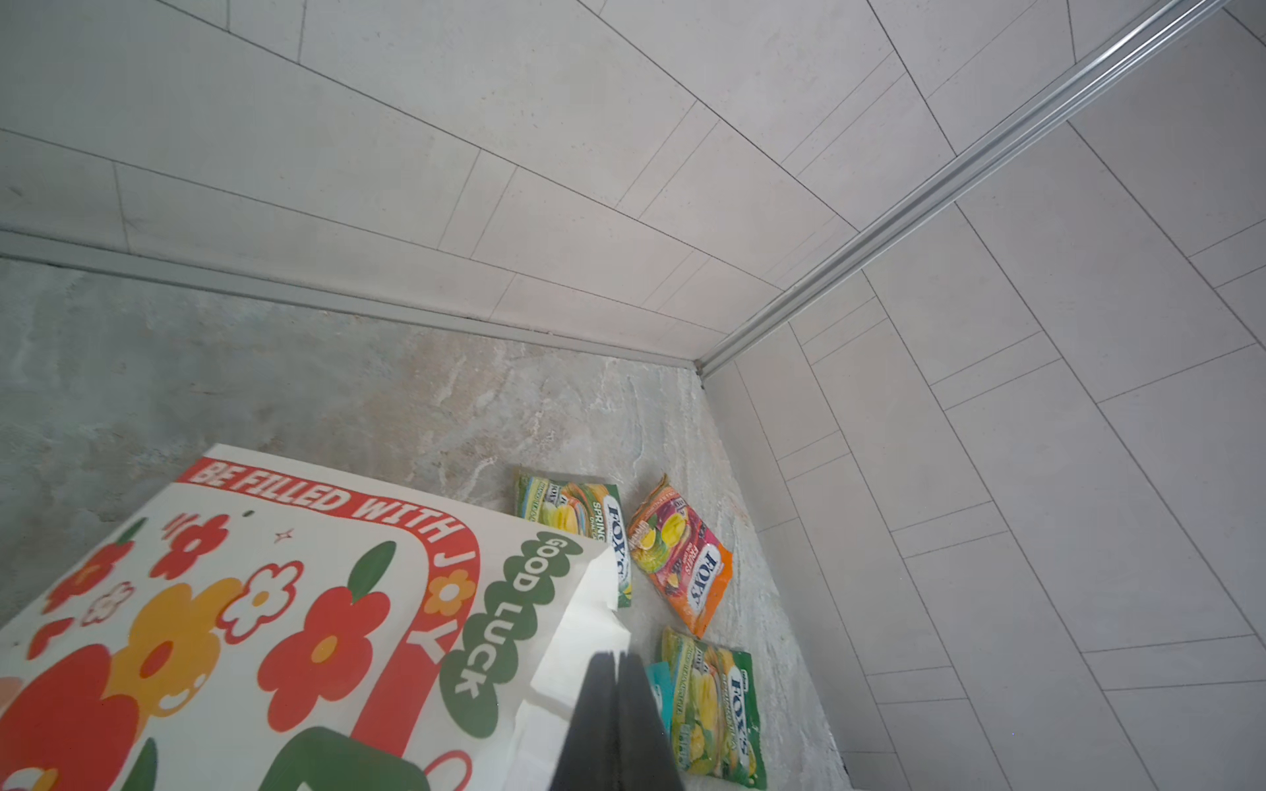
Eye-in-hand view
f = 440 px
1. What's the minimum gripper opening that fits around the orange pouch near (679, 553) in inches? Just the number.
6.4
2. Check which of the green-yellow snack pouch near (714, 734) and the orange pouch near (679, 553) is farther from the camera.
orange pouch
